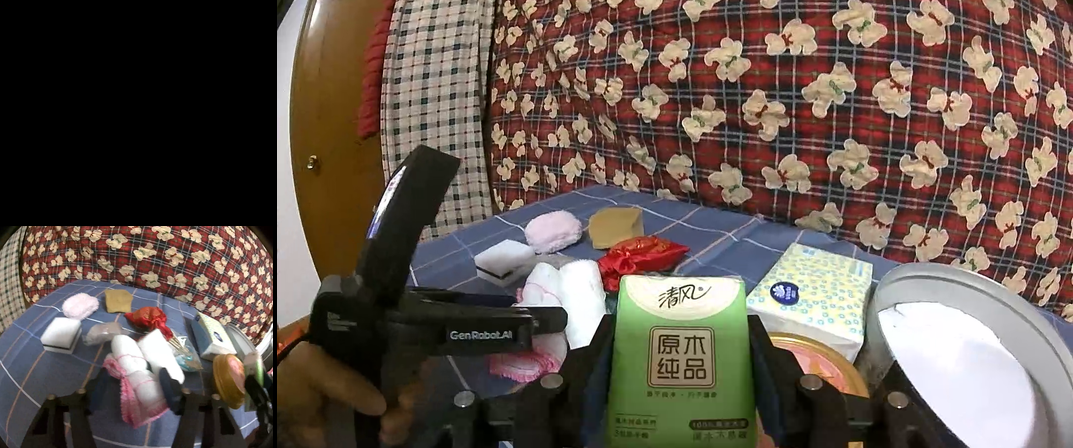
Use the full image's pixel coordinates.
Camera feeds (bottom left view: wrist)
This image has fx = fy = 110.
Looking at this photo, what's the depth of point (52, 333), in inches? About 5.1 in.
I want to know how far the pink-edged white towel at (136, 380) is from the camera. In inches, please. About 3.9 in.
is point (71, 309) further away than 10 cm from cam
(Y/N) Y.
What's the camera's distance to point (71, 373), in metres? About 0.120 m.
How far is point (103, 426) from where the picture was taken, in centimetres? About 8.4 cm.
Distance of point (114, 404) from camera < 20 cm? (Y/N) Y.
